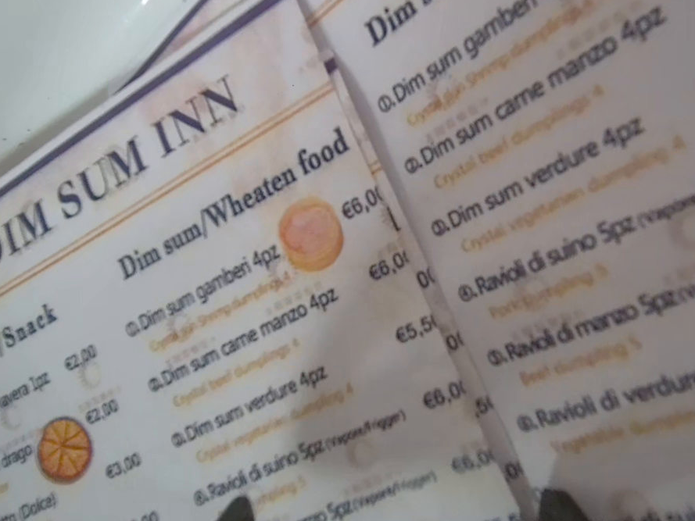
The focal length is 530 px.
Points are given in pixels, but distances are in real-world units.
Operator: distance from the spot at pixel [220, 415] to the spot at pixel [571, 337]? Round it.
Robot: 3 inches.
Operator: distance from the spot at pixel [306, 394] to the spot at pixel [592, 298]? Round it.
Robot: 2 inches.
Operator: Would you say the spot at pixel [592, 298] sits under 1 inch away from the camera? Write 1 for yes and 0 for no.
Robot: 0
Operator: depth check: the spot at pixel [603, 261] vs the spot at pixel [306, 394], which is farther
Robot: The spot at pixel [306, 394].
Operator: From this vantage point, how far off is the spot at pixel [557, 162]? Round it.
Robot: 3 inches.
